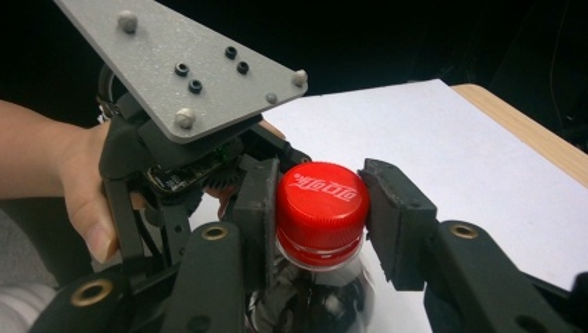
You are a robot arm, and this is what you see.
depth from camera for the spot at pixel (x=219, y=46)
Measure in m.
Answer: 0.110 m
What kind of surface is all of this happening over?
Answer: It's a white sheet or board lying on what looks like a light wooden tabletop.
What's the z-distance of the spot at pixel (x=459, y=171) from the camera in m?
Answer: 0.383 m
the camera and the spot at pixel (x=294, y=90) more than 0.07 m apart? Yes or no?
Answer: yes
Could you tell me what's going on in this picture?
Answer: Two dark gripper jaws are closed around the red cap of a clear bottle, while a hand at the left holds another black device topped with a grey plate with small round balls on it.
